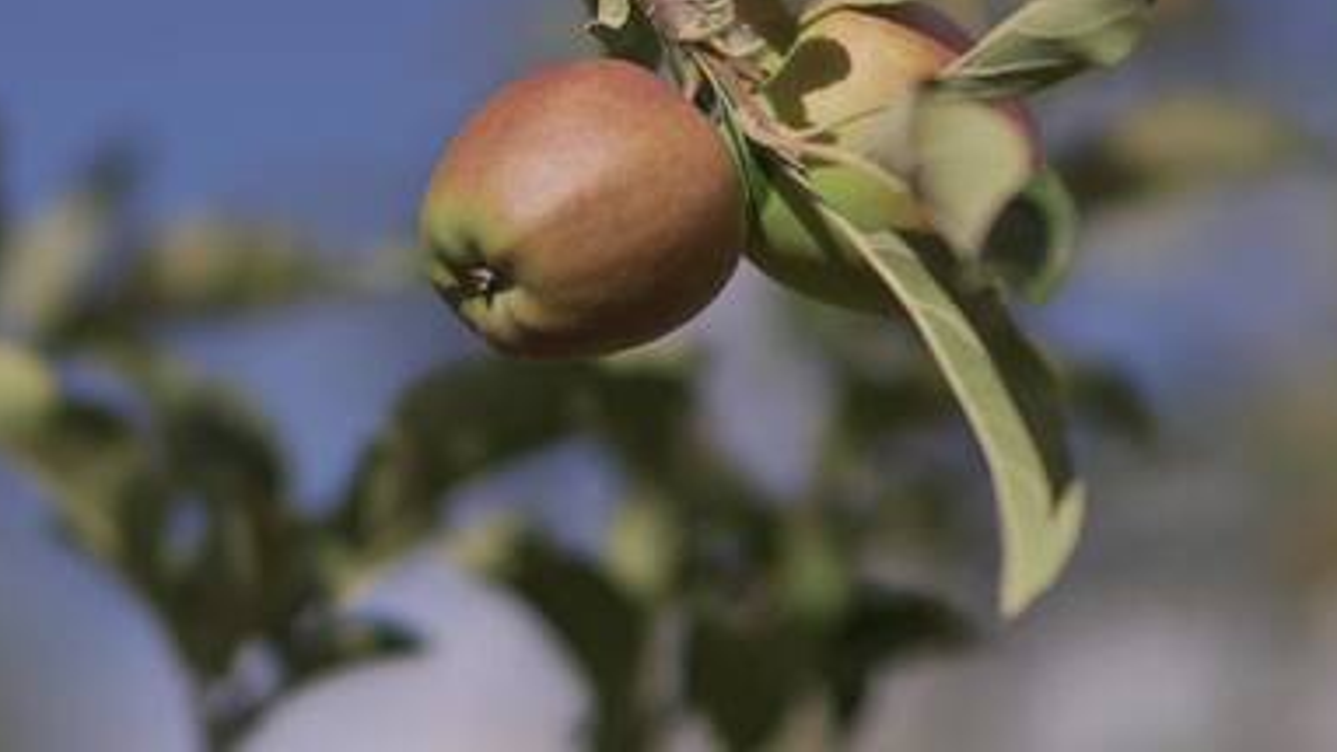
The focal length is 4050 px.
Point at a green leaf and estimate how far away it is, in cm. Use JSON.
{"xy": [992, 421], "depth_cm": 73.7}
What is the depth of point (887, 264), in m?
0.765
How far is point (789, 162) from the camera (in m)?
0.794
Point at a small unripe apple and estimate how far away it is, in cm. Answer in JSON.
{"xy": [582, 215], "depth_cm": 79.1}
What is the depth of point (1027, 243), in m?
0.752
